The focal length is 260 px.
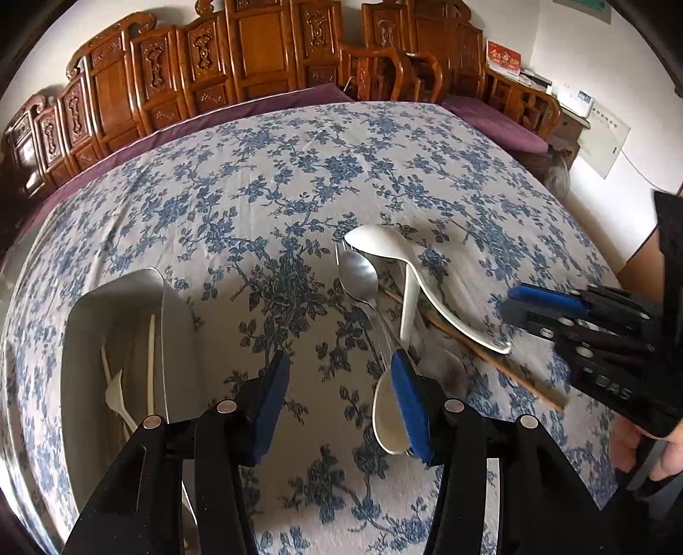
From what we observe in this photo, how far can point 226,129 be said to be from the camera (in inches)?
16.23

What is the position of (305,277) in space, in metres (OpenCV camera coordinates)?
(-0.030, -0.011, 0.223)

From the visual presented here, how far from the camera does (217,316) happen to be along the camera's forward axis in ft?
0.658

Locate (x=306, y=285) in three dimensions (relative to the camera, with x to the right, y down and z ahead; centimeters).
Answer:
(-2.9, -0.4, 21.8)

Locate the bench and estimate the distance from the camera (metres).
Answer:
(320, 97), 0.781 metres

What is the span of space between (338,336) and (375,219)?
132 millimetres

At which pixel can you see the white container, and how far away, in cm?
(127,324), 18.4 cm

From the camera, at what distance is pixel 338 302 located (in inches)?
8.28

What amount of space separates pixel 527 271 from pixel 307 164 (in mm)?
302

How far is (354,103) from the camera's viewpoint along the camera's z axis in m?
0.476

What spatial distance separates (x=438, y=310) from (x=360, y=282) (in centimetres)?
6.7

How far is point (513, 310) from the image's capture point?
142 mm

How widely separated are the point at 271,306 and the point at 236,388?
0.072 m

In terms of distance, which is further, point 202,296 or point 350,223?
point 350,223

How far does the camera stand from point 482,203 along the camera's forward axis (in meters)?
0.289

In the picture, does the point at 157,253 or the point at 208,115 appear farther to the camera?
the point at 208,115

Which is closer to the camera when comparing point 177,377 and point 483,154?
point 177,377

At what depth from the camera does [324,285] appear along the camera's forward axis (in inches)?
8.61

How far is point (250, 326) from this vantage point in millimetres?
197

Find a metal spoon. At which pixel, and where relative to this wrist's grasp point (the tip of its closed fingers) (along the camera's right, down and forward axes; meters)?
[358, 273], offset (0.015, -0.049, 0.085)

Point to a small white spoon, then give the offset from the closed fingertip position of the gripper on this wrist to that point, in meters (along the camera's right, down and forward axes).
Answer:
(386, 422), offset (0.027, 0.042, 0.007)
